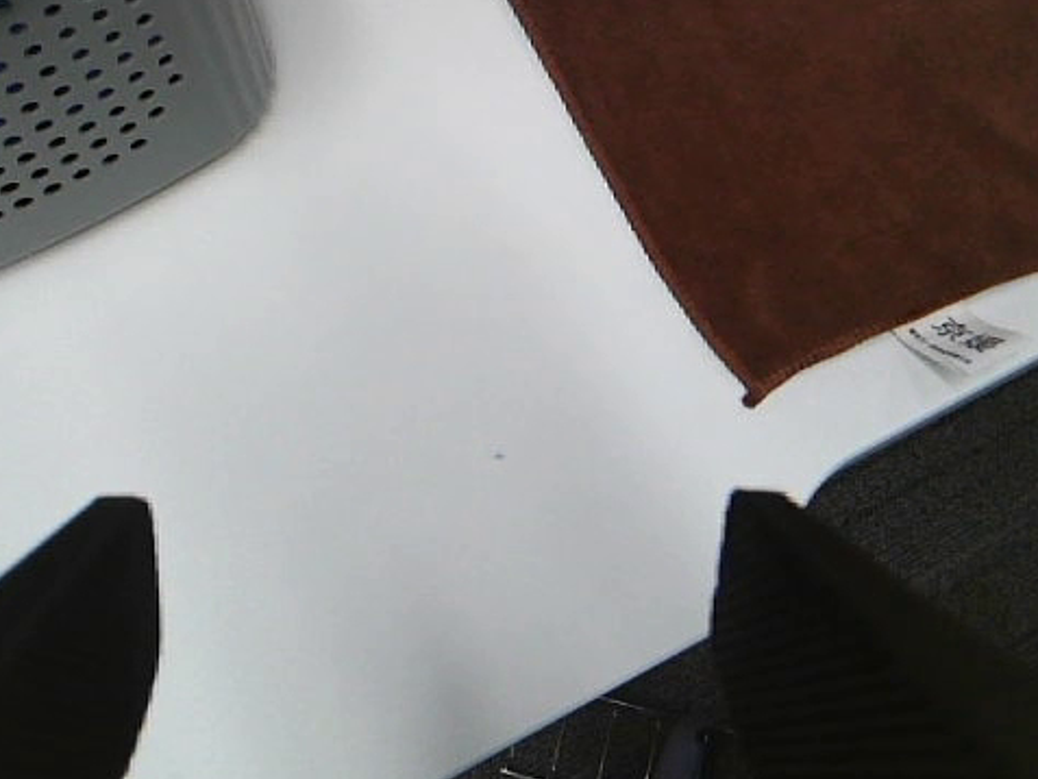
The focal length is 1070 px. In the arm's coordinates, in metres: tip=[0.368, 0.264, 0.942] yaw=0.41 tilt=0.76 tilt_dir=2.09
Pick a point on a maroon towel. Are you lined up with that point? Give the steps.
Maroon towel: at (832, 35)
Where the gripper would land if lowered vertically: (491, 671)
Error right in the image ~ 0.128 m
Error up in the image ~ 0.220 m
Image right, in the arm's axes = (cos(yaw), sin(yaw)) = (cos(0.41), sin(0.41)) = (0.917, 0.399)
Image up, in the arm's axes = (-sin(yaw), cos(yaw)) = (-0.399, 0.917)
Move = error right * image right + error up * image up = 0.128 * (0.917, 0.399) + 0.220 * (-0.399, 0.917) = (0.030, 0.253) m
Target = tip + move = (0.368, 0.264) + (0.030, 0.253) = (0.398, 0.517) m
Length of the move = sqrt(0.030**2 + 0.253**2) = 0.255 m
Lined up (within 0.02 m)? 0.255 >= 0.02, so no
